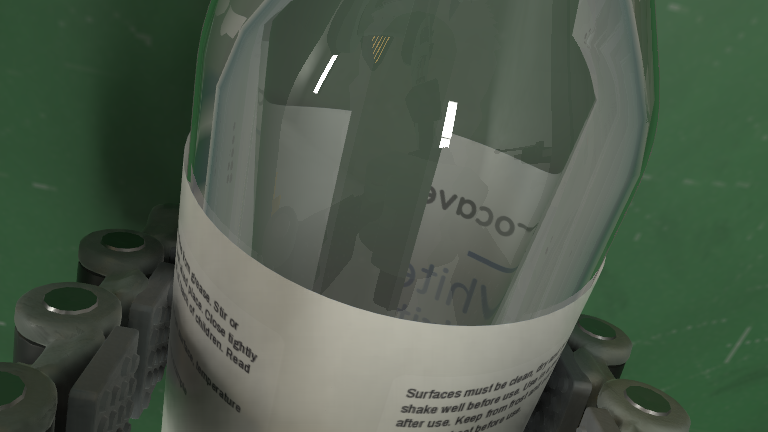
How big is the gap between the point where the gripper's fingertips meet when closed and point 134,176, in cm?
6.3

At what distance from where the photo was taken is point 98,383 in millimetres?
91

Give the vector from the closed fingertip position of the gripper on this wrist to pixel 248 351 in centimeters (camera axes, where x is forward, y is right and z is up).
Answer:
(-5.0, -1.3, 0.2)

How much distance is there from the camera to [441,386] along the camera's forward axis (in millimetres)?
95

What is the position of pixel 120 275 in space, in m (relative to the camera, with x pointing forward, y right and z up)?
(0.121, -0.046, -0.010)

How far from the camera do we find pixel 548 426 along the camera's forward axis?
0.125 meters

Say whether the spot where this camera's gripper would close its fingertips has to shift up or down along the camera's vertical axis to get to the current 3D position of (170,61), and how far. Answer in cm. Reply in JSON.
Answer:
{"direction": "up", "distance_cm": 5.4}

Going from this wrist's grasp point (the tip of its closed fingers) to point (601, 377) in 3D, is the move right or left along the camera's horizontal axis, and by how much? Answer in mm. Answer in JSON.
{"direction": "right", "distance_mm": 44}

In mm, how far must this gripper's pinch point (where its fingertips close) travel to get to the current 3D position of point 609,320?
76

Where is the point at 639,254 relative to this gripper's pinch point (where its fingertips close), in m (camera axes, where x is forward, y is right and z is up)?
(0.026, 0.070, 0.011)

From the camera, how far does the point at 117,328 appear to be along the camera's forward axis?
104 mm

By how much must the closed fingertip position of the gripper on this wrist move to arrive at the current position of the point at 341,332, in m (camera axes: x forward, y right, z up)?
(-0.058, 0.001, 0.006)

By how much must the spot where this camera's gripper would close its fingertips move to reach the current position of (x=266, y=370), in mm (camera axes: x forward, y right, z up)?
(-50, -11, -1)

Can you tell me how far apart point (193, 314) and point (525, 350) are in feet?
0.165

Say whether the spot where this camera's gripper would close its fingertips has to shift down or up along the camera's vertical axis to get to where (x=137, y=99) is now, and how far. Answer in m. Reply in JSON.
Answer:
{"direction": "up", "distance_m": 0.047}

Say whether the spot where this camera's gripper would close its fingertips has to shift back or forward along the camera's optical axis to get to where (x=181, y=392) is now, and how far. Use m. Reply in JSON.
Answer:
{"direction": "back", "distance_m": 0.030}

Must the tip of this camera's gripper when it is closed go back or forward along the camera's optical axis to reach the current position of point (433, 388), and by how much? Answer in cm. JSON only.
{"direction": "back", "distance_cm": 5.3}

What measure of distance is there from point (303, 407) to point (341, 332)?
0.052 feet

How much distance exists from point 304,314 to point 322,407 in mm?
16

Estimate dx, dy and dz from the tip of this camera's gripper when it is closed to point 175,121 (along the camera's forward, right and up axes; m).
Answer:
(0.008, -0.041, 0.042)
